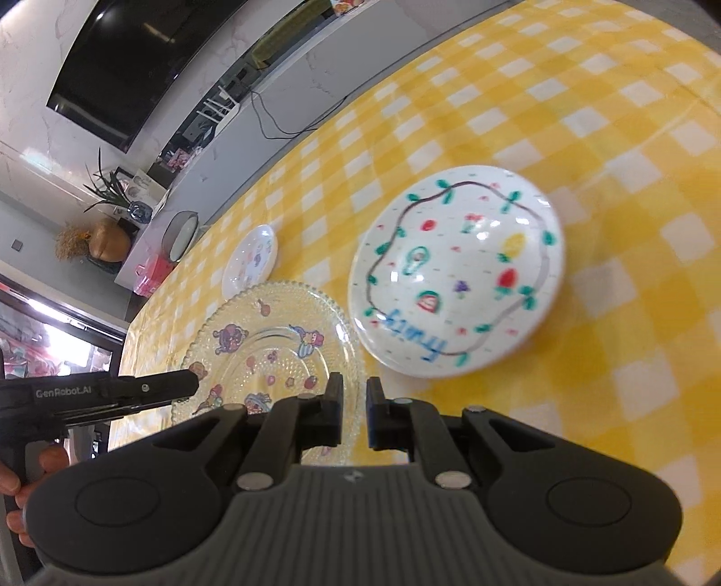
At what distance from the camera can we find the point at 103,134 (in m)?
1.345

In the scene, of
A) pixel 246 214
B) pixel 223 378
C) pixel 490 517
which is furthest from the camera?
pixel 246 214

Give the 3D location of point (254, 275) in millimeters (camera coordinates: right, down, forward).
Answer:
(-110, -31, 359)

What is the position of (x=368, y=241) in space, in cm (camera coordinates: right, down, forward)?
(1.0, -4.5, 24.6)

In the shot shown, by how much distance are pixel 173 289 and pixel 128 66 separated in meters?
1.615

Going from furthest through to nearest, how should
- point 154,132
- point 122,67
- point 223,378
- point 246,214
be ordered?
1. point 154,132
2. point 122,67
3. point 246,214
4. point 223,378

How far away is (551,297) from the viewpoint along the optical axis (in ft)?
0.479

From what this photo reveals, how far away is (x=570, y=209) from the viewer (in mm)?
165

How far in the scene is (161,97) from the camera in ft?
4.267

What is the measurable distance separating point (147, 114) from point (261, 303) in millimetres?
1897

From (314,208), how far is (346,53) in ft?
4.287

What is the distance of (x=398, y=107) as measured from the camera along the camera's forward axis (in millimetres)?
318

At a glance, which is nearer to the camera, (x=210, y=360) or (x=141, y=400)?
(x=141, y=400)

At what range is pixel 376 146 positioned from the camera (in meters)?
0.313

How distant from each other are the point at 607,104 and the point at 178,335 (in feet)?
1.876

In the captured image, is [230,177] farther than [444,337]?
Yes

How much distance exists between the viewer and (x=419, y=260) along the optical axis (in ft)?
0.715

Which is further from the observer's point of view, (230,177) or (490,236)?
(230,177)

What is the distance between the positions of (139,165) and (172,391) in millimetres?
2166

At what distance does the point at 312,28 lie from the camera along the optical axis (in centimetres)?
130.6

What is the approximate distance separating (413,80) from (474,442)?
385 mm

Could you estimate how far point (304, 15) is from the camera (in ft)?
4.040

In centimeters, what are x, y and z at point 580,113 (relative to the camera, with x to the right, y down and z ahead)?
(16.5, -13.8, 17.6)
